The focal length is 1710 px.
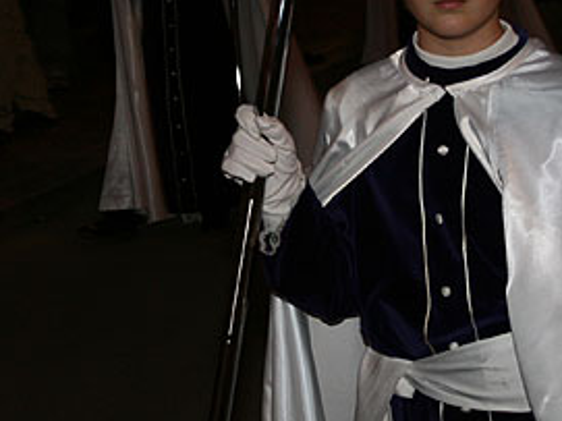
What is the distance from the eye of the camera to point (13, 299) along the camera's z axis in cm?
686

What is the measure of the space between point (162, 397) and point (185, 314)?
0.91 m

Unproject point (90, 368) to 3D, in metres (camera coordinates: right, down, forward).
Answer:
(-0.65, 0.54, 5.94)

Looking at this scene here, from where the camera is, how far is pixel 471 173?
280 centimetres

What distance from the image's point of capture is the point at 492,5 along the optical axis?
9.10 ft

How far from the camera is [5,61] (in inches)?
382

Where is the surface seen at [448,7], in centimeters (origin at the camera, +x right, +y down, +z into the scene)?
(27, -33, 276)

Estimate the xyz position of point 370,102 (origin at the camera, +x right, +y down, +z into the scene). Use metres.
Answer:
(0.15, -0.18, 2.91)

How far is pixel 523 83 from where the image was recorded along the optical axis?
278cm

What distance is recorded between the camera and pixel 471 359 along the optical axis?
9.15ft

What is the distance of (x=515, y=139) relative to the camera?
2.75 meters

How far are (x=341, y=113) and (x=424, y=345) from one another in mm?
433

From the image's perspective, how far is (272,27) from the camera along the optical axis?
9.38ft

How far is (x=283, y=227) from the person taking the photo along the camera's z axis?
292 cm
